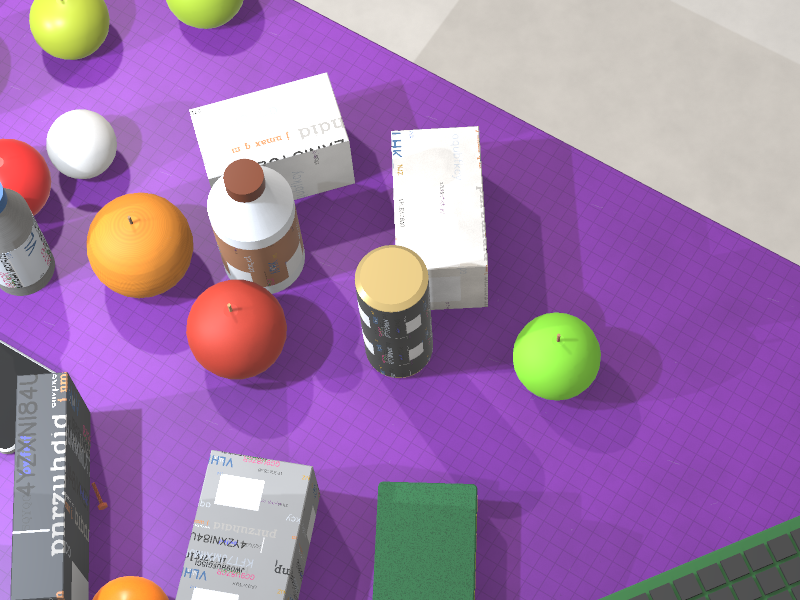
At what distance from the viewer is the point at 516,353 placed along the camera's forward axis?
1342mm

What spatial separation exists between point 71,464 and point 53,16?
39.6cm

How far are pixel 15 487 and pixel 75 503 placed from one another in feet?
0.165

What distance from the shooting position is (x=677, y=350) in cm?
138.4

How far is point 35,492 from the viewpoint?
49.89 inches

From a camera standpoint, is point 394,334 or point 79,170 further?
point 79,170

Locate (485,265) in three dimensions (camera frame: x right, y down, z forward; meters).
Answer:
(0.064, -0.026, 1.338)

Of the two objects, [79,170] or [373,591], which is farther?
[79,170]

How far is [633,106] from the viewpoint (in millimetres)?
2275

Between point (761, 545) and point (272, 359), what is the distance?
0.390 m

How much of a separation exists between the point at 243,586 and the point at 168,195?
0.364 meters

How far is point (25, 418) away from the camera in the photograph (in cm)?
129.1

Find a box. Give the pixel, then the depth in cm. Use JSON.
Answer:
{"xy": [443, 211], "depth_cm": 135.8}

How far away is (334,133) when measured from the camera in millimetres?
1395

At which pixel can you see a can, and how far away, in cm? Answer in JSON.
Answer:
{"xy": [395, 310], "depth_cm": 126.5}

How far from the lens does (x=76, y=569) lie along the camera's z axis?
128.6 cm

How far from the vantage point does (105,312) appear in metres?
1.419

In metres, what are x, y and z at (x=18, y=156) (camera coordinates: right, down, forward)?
(-0.303, -0.114, 1.411)

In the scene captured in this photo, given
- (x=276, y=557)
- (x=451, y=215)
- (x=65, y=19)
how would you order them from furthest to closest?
(x=65, y=19), (x=451, y=215), (x=276, y=557)
